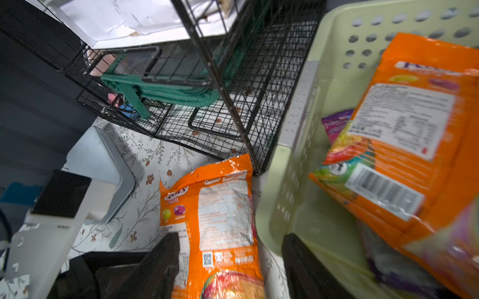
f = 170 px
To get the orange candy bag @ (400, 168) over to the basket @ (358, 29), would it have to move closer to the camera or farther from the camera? farther
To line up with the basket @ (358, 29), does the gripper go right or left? right
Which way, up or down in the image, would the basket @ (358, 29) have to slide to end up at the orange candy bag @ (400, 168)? down
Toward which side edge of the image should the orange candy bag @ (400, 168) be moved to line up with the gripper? left
